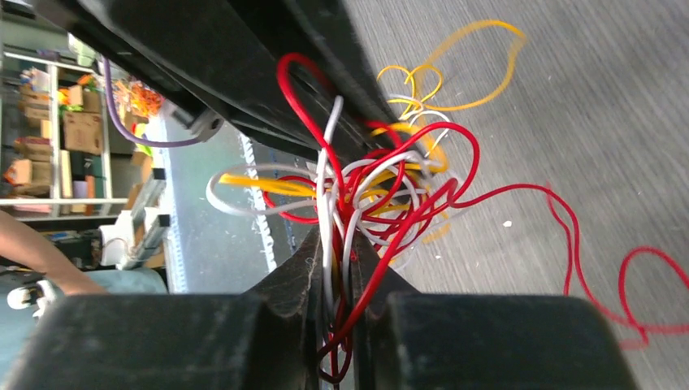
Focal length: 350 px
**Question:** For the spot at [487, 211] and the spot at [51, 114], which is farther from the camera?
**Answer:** spot at [51, 114]

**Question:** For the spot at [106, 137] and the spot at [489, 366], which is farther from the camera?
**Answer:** spot at [106, 137]

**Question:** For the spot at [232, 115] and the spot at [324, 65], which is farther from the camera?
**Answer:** spot at [232, 115]

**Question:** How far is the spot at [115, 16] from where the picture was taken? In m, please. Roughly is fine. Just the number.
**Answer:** 0.07

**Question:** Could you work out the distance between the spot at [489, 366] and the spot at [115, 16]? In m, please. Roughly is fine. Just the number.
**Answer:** 0.09

